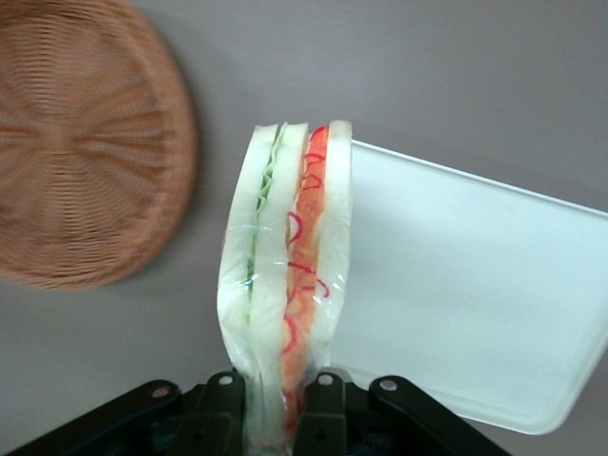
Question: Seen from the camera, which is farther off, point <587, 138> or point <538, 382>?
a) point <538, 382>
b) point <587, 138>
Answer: a

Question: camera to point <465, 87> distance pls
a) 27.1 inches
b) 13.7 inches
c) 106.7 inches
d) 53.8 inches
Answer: b

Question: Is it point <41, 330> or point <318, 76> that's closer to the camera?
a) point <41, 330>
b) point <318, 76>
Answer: b

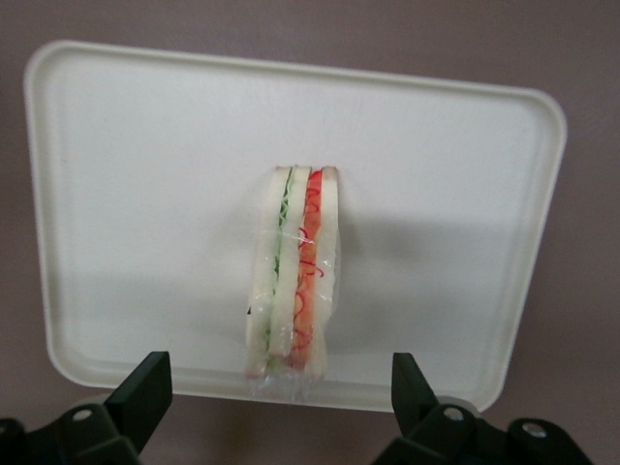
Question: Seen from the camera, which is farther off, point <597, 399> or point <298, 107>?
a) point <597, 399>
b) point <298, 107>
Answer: a

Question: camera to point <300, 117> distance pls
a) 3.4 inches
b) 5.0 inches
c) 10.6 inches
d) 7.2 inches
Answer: c

